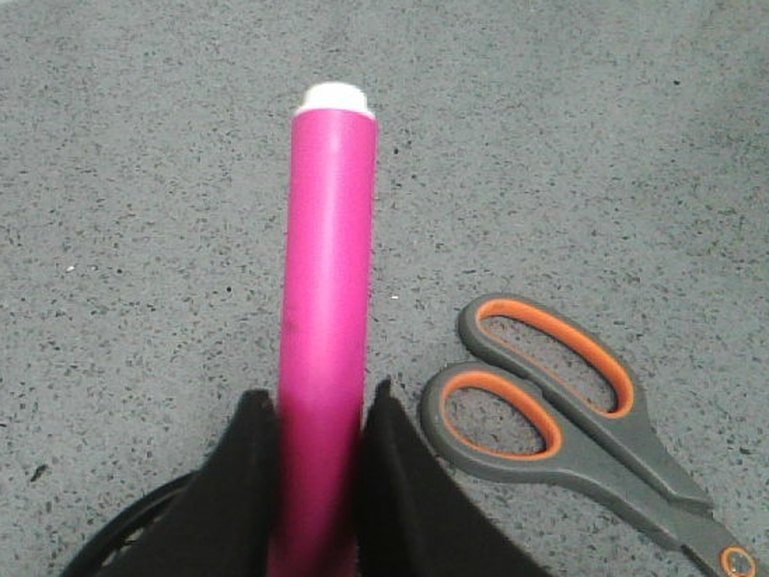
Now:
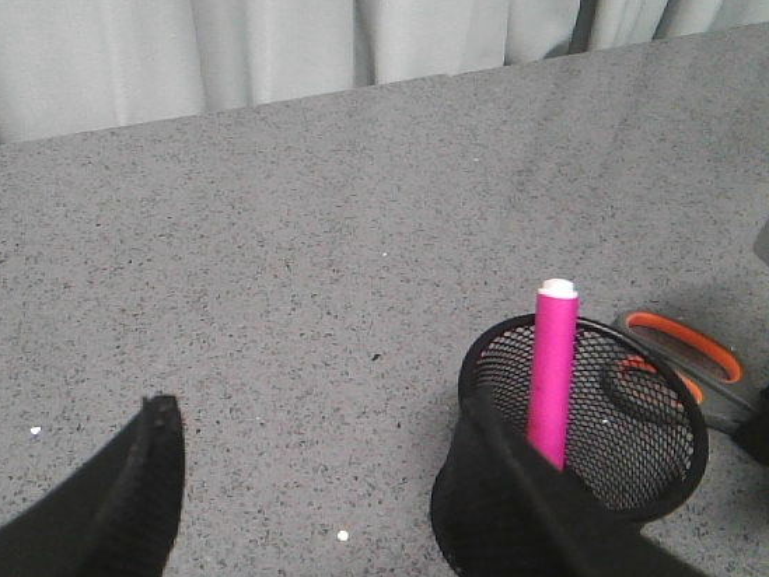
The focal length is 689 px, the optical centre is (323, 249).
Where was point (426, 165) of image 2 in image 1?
[143, 105]
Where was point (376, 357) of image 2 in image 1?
[38, 474]
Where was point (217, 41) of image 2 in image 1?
out of view
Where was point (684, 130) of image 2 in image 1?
[494, 5]
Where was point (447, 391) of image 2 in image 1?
hidden
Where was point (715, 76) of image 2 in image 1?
out of view
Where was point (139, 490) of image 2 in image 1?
on the gripper
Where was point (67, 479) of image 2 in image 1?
on the gripper
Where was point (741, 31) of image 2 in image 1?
out of view
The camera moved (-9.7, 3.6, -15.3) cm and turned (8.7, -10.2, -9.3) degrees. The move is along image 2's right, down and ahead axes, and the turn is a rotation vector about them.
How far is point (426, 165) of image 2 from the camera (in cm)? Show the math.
In image 1: (143, 105)
Lens distortion: small
Corrected for the turn = (143, 105) rotated by (-8.7, 10.2, 9.3) degrees = (288, 198)
Shift in x = 288 - 426 = -138 px
Pixels from centre = 288 - 323 = -35 px
Depth = (focal length * move right - pixels from centre * move ahead) / shift = (689 * (-9.7) - (-35) * (-15.3)) / (-138) = (-6683.3 - 535.5) / (-138) = -7218.8 / (-138) = 52.3 cm
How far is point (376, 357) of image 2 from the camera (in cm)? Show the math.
In image 1: (38, 474)
Lens distortion: small
Corrected for the turn = (38, 474) rotated by (-8.7, 10.2, 9.3) degrees = (121, 538)
Shift in x = 121 - 376 = -255 px
Pixels from centre = 121 - 323 = -202 px
Depth = (focal length * move right - pixels from centre * move ahead) / shift = (689 * (-9.7) - (-202) * (-15.3)) / (-255) = (-6683.3 - 3090.6) / (-255) = -9773.9 / (-255) = 38.3 cm
